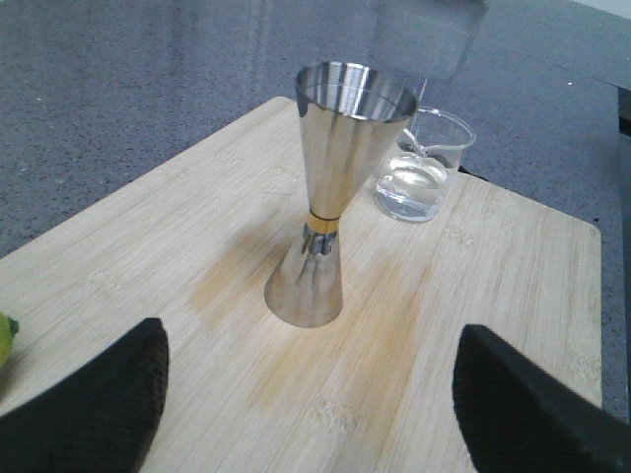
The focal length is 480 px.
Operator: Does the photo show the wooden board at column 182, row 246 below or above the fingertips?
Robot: above
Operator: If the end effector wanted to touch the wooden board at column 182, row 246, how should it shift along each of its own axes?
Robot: 2.7in left, 1.4in down, 5.6in forward
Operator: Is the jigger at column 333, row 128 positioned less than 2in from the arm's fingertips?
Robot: no
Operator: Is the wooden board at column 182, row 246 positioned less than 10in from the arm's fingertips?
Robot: yes
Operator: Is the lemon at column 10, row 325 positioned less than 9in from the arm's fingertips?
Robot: yes
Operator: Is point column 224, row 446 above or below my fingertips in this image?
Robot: below
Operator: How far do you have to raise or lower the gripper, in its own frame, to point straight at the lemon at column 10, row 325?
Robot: 1.1in down
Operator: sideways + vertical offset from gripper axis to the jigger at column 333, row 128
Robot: 0.3in right, 1.6in up
